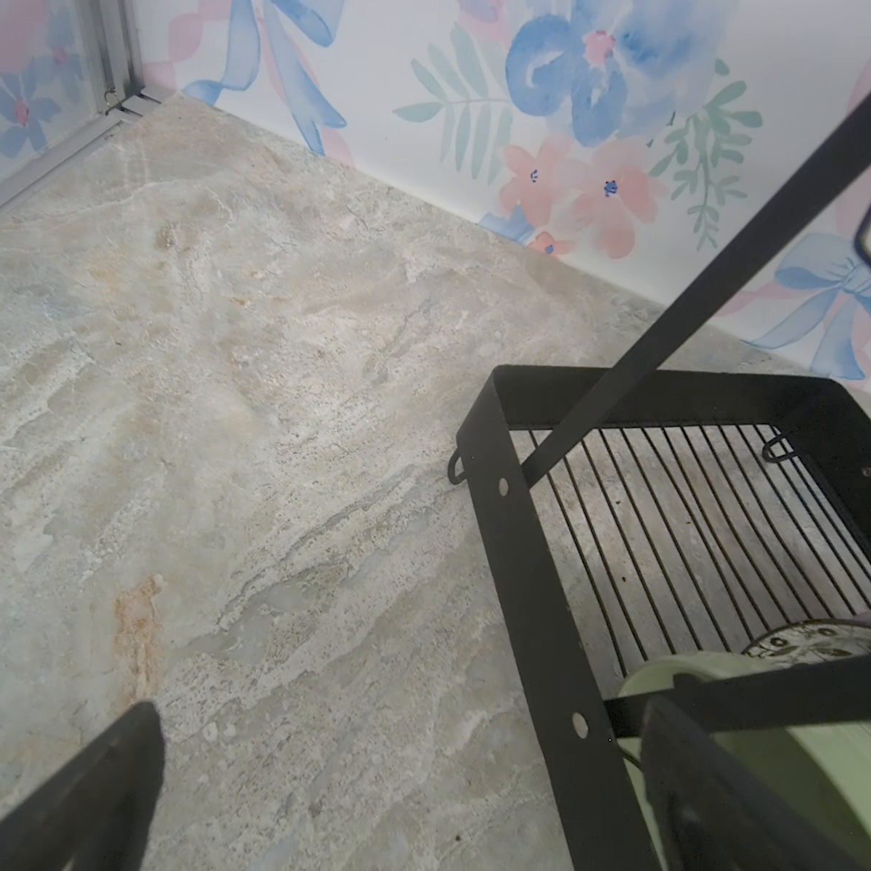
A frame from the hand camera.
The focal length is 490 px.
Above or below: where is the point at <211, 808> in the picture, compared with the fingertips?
Below
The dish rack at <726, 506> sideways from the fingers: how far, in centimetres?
Right 22.9 cm
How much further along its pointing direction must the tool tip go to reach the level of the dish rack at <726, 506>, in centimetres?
About 22.3 cm
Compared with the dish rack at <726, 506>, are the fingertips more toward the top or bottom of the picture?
Bottom
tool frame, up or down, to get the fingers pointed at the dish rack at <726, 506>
Down
